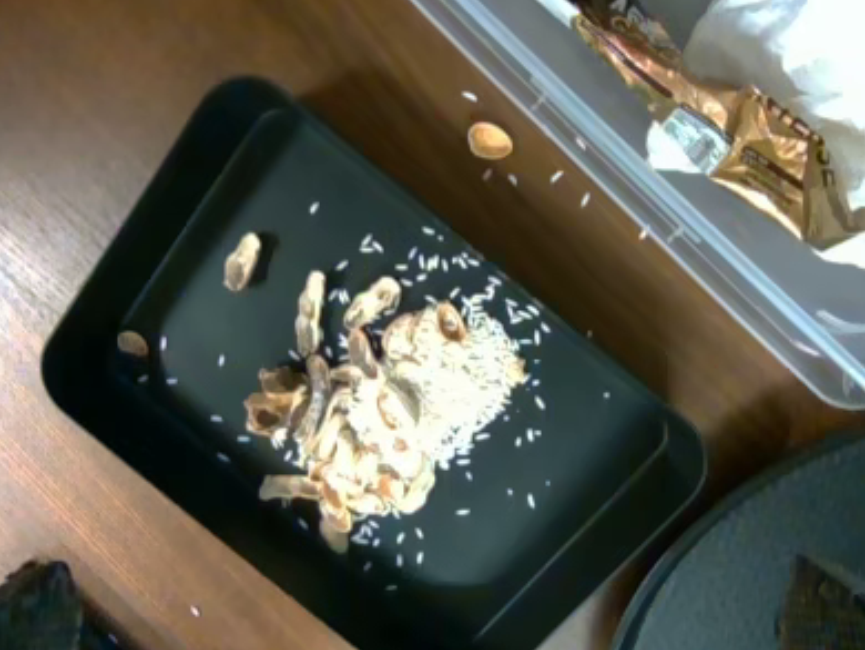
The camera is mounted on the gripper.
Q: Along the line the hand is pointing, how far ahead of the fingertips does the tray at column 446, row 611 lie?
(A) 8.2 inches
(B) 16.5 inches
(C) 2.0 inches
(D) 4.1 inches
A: (A)
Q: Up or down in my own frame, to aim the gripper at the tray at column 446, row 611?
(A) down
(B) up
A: (A)
